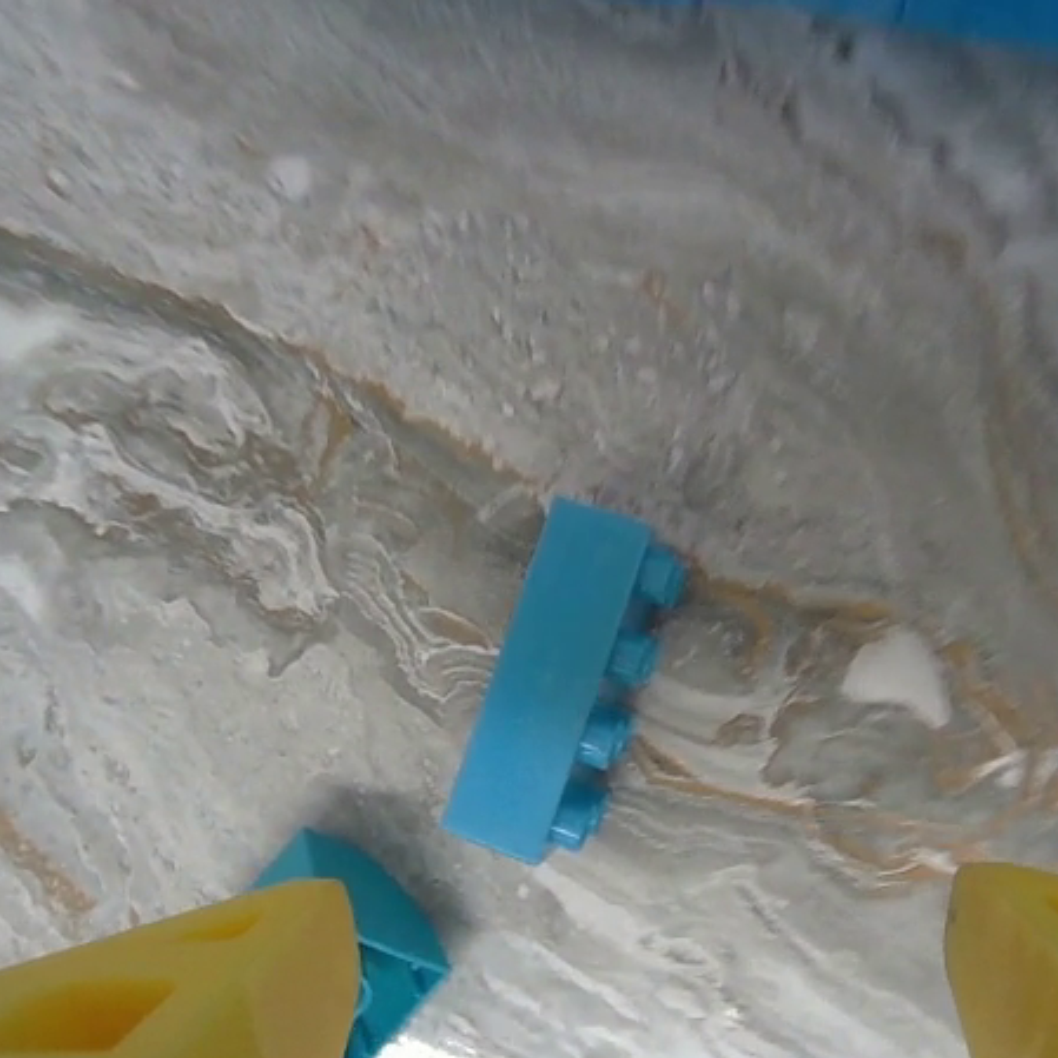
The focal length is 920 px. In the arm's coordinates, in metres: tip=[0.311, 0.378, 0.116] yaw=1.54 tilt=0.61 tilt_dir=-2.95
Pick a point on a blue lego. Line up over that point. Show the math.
Blue lego: at (550, 736)
Where the gripper would land: (721, 810)
Error right in the image ≈ -0.028 m
Error up in the image ≈ 0.016 m
Image right, in the arm's axes = (cos(yaw), sin(yaw)) = (cos(1.54), sin(1.54)) = (0.031, 1.000)
Image up, in the arm's axes = (-sin(yaw), cos(yaw)) = (-1.000, 0.031)
Move = error right × image right + error up × image up = -0.028 × (0.031, 1.000) + 0.016 × (-1.000, 0.031) = (-0.017, -0.028) m
New position = tip + move = (0.311, 0.378) + (-0.017, -0.028) = (0.294, 0.350) m
Distance to move = √((-0.017)² + (-0.028)²) = 0.033 m
Lined up to begin with (within 0.02 m)? 0.033 ≥ 0.02, so no
